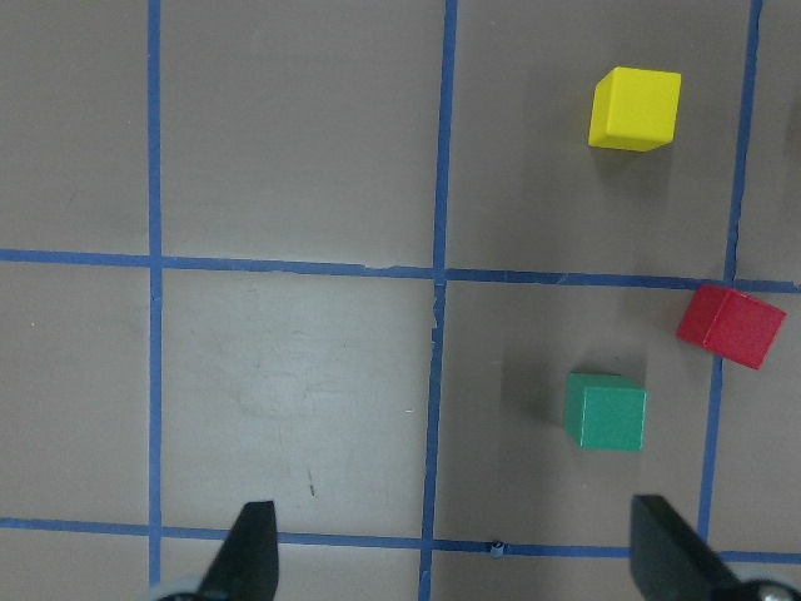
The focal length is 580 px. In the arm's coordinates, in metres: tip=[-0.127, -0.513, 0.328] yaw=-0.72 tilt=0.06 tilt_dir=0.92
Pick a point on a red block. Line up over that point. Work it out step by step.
Red block: pixel (727, 322)
Going straight down, the gripper lands at: (423, 348)
Error right in the picture ~ 0.231 m
Error up in the picture ~ 0.023 m
Picture right, in the arm's axes = (cos(yaw), sin(yaw)) = (cos(-0.72), sin(-0.72)) = (0.752, -0.659)
Picture up, in the arm's axes = (-sin(yaw), cos(yaw)) = (0.659, 0.752)
Move = error right * picture right + error up * picture up = 0.231 * (0.752, -0.659) + 0.023 * (0.659, 0.752) = (0.189, -0.135) m
Goal = tip + move = (-0.127, -0.513) + (0.189, -0.135) = (0.062, -0.648) m
Length of the move = sqrt(0.189**2 + (-0.135)**2) = 0.232 m
Lined up already (within 0.02 m)? 0.232 >= 0.02, so no
